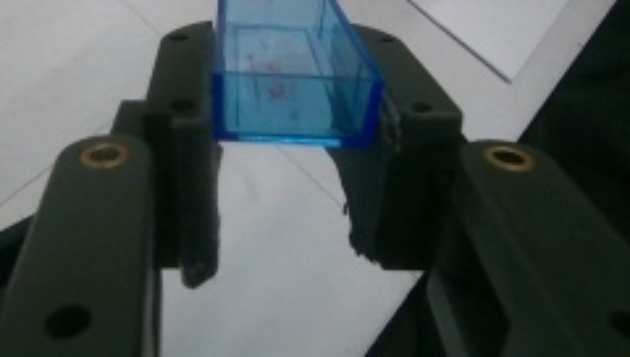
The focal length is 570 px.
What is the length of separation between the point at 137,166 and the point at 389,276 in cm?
13.3

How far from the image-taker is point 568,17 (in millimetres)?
282

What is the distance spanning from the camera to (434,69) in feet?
0.782

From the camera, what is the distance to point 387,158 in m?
0.093

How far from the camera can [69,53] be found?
0.183m

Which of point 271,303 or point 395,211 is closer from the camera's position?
point 395,211

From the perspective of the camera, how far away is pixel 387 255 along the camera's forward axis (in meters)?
0.100

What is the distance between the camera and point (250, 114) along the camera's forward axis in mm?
91

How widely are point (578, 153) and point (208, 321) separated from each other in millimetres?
181

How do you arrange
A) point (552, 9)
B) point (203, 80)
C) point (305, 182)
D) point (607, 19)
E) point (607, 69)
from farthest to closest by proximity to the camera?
point (607, 19) → point (607, 69) → point (552, 9) → point (305, 182) → point (203, 80)

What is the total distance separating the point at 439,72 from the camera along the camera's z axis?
23.9 cm

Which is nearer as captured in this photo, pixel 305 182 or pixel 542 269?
pixel 542 269

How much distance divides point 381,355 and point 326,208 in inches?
1.90

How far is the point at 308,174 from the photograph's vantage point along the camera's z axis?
0.199 meters

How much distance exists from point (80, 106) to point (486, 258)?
146 mm

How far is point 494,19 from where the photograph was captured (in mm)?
263

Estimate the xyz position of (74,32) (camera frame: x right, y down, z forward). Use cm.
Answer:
(-8.4, -5.1, 18.7)

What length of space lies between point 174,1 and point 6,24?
2.41 inches

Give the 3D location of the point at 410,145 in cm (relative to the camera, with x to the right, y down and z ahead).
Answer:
(1.4, -0.5, 9.1)

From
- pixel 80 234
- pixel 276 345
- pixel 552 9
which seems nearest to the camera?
pixel 80 234

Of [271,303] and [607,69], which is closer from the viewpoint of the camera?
[271,303]

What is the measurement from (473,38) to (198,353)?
0.574 feet

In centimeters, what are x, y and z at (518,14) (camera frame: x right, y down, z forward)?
(9.2, -7.6, 27.0)
